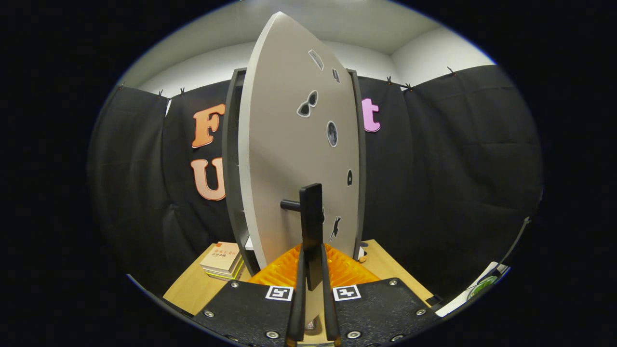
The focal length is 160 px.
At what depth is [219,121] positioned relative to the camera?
73.8cm

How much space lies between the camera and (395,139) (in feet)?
2.83

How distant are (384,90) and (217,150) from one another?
112.9cm

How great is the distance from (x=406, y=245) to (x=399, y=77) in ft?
5.00

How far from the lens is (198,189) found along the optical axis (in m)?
0.78

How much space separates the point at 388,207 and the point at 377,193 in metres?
0.14

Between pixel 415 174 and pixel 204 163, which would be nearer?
pixel 204 163

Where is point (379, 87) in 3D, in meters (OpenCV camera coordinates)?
(0.441, -0.701, 0.806)

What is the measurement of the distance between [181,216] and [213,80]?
3.594 ft

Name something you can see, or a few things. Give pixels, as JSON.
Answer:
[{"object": "cabinet", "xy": [233, 159]}, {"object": "door", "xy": [284, 144]}, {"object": "table", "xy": [190, 289]}]

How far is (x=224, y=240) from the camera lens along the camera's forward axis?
2.712 ft

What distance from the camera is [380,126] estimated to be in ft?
2.77

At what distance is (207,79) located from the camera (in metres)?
0.70

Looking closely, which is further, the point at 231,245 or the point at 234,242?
the point at 234,242

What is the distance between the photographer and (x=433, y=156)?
79.0 centimetres

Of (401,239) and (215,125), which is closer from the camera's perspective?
(215,125)

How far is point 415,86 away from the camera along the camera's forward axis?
73.7 cm

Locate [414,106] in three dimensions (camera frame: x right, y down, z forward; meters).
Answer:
(0.702, -0.582, 0.808)
